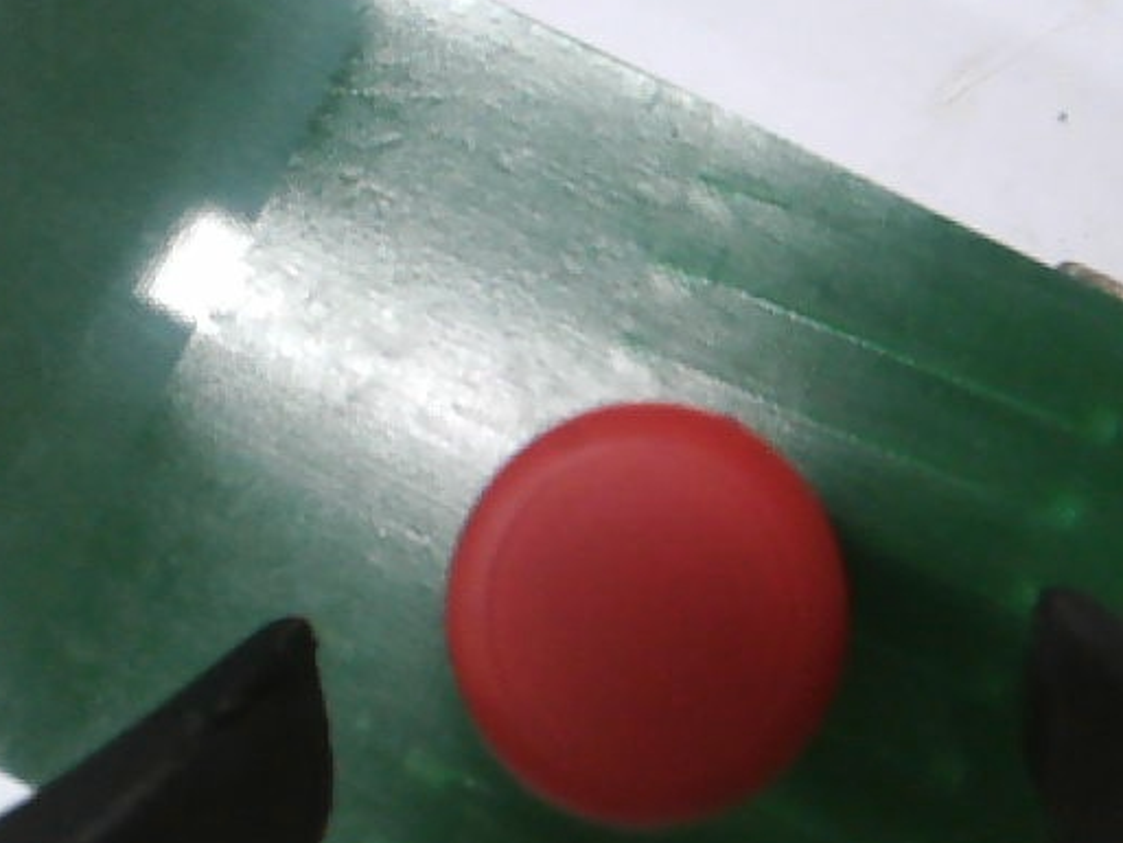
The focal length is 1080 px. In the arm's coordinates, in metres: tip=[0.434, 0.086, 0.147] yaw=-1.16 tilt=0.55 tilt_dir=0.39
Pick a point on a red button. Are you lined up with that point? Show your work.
Red button: at (651, 585)
Going straight down, the gripper lands at: (692, 691)
Offset right in the picture ≈ -0.005 m
Offset up in the picture ≈ 0.011 m
Picture right, in the arm's axes = (cos(yaw), sin(yaw)) = (cos(-1.16), sin(-1.16)) = (0.399, -0.917)
Picture up, in the arm's axes = (-sin(yaw), cos(yaw)) = (0.917, 0.399)
Move = offset right × picture right + offset up × picture up = -0.005 × (0.399, -0.917) + 0.011 × (0.917, 0.399) = (0.008, 0.009) m
New position = tip + move = (0.434, 0.086) + (0.008, 0.009) = (0.442, 0.095) m
Length of the move = √(0.008² + 0.009²) = 0.012 m
Lined up (within 0.02 m)? 0.012 < 0.02, so yes
